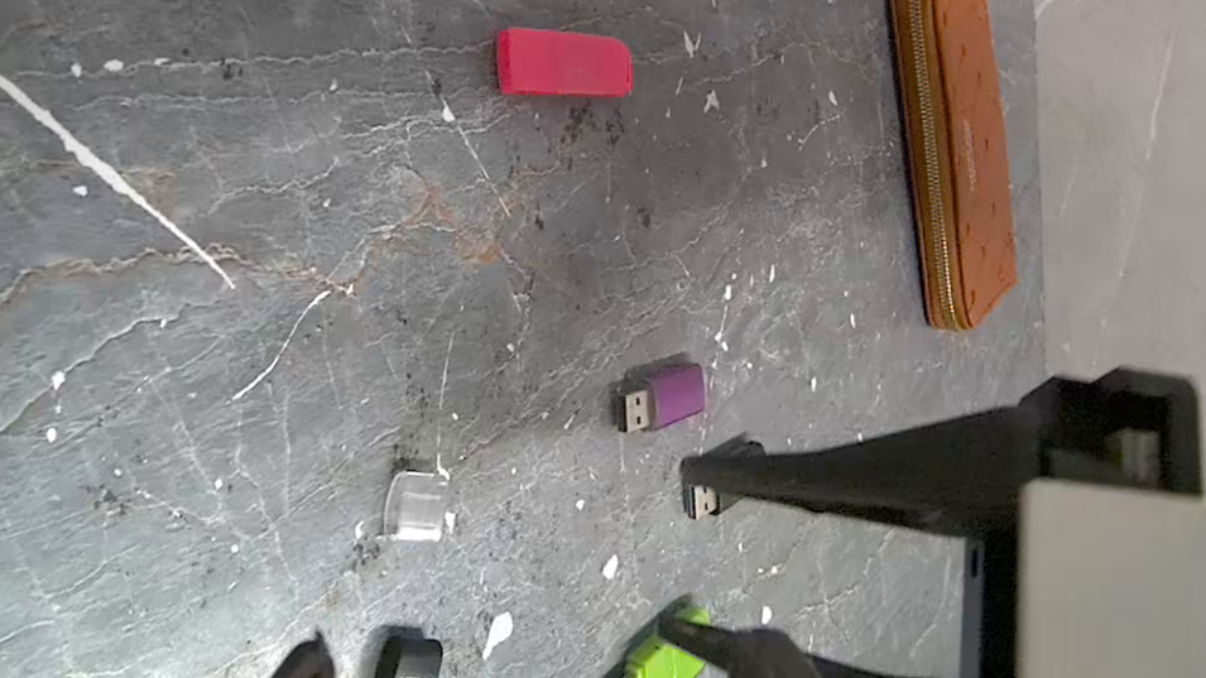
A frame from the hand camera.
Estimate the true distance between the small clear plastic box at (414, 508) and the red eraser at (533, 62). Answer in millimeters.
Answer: 122 millimetres
